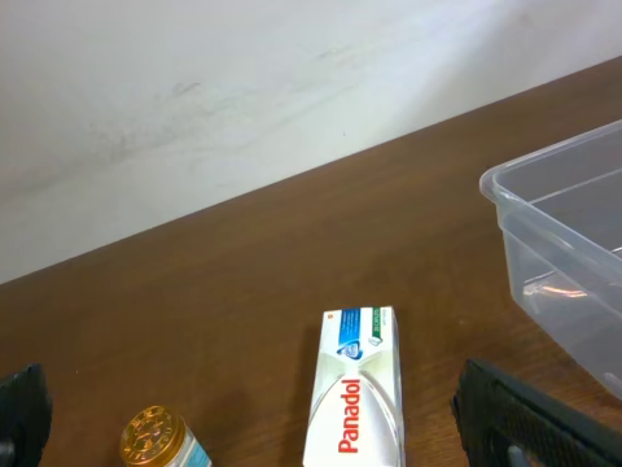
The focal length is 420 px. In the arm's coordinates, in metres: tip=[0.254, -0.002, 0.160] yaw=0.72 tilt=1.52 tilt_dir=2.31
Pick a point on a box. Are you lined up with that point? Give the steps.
Box: pixel (354, 426)
Spot straight below the gripper: below the image
Error right in the image ≈ 0.010 m
Error up in the image ≈ 0.086 m
Image right, in the arm's axes = (cos(yaw), sin(yaw)) = (cos(0.72), sin(0.72)) = (0.752, 0.659)
Image up, in the arm's axes = (-sin(yaw), cos(yaw)) = (-0.659, 0.752)
Move = error right · image right + error up · image up = 0.010 · (0.752, 0.659) + 0.086 · (-0.659, 0.752) = (-0.049, 0.071) m
Target = tip + move = (0.254, -0.002) + (-0.049, 0.071) = (0.205, 0.069) m
Length of the move = √((-0.049)² + 0.071²) = 0.086 m
Lined up (within 0.02 m)? 0.086 ≥ 0.02, so no
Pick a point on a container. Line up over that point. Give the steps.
Container: pixel (158, 443)
Spot straight below the gripper: below the image
Error right in the image ≈ -0.094 m
Error up in the image ≈ 0.078 m
Image right, in the arm's axes = (cos(yaw), sin(yaw)) = (cos(0.72), sin(0.72)) = (0.752, 0.659)
Image up, in the arm's axes = (-sin(yaw), cos(yaw)) = (-0.659, 0.752)
Move = error right · image right + error up · image up = -0.094 · (0.752, 0.659) + 0.078 · (-0.659, 0.752) = (-0.122, -0.003) m
Target = tip + move = (0.254, -0.002) + (-0.122, -0.003) = (0.132, -0.005) m
Length of the move = √((-0.122)² + (-0.003)²) = 0.122 m
Lined up before moving (within 0.02 m)? 0.122 ≥ 0.02, so no
